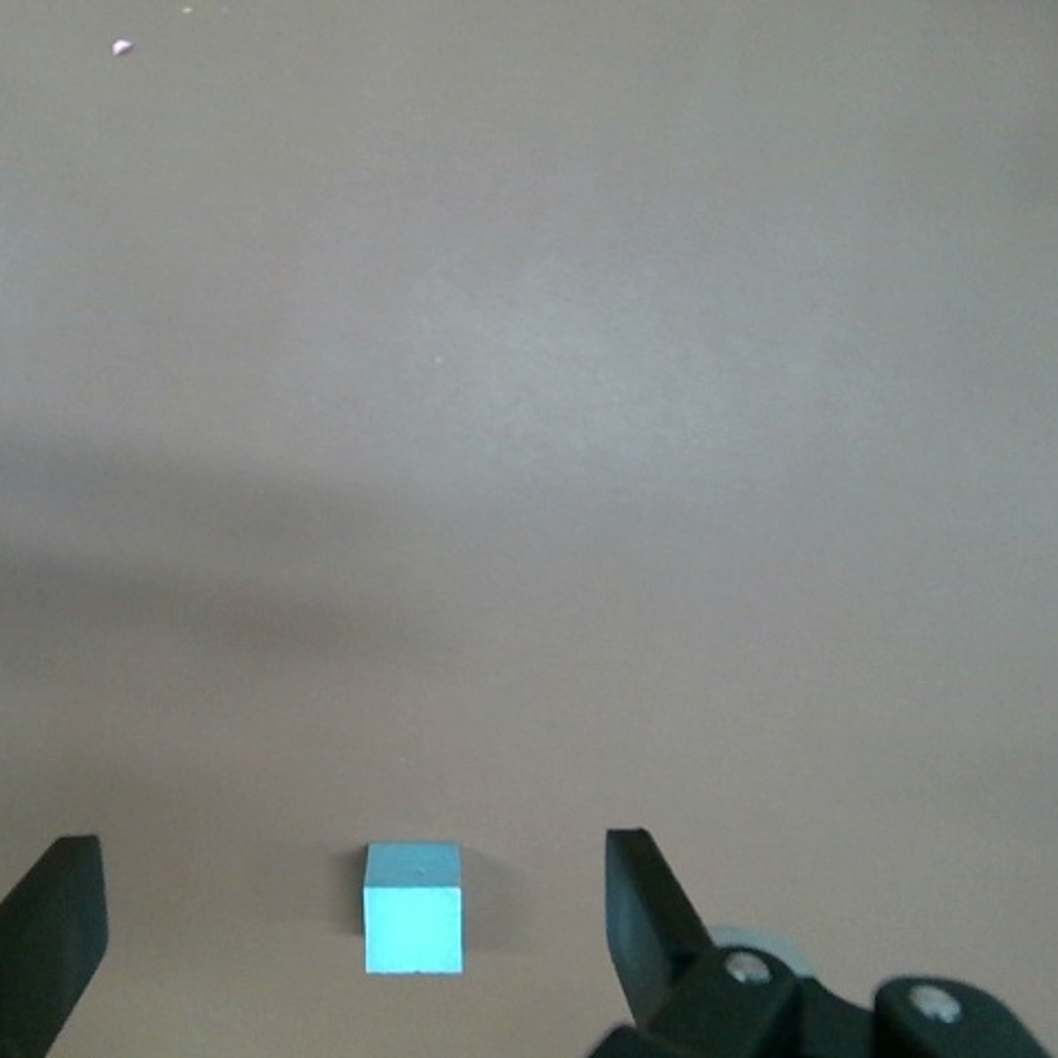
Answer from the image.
Operator: Would a 100 millimetres slot accommodate the light blue cube widthwise? Answer yes or no.
Robot: yes
Operator: What is the depth value of the light blue cube?
Robot: 544 millimetres
